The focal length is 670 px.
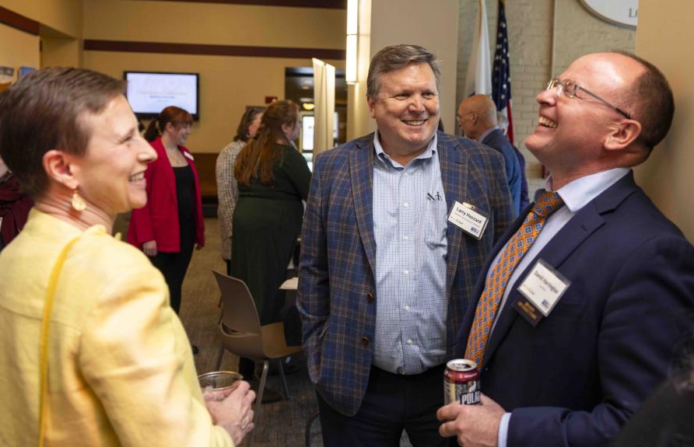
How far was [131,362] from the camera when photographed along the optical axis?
3.44ft

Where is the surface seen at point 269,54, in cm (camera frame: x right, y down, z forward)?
(-154, -335, 1320)

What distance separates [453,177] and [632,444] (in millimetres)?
1434

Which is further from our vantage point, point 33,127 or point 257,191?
point 257,191

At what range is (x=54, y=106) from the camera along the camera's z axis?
3.75 feet

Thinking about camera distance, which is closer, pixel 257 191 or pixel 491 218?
pixel 491 218

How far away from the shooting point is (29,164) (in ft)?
3.85

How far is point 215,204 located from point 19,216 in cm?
1023

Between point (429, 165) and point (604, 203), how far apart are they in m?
0.83

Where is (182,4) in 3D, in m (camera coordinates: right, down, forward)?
(-3.21, -4.29, 12.96)

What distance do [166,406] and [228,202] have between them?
436cm

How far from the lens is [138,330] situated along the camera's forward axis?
3.45ft

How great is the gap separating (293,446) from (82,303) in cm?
282

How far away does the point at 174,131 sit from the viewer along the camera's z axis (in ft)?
15.9

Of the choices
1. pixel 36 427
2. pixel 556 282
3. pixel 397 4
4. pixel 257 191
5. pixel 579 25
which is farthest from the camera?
pixel 579 25

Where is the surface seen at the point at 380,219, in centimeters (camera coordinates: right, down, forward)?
(10, -1, 210)

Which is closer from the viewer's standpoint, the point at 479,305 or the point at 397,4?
the point at 479,305

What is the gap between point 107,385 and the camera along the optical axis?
41.3 inches

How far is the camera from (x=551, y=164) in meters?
1.53

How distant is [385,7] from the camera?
575 cm

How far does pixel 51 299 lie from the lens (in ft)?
3.55

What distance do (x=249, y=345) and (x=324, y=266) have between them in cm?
145

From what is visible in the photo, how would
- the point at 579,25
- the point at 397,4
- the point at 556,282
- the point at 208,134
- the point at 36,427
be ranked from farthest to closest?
1. the point at 208,134
2. the point at 579,25
3. the point at 397,4
4. the point at 556,282
5. the point at 36,427
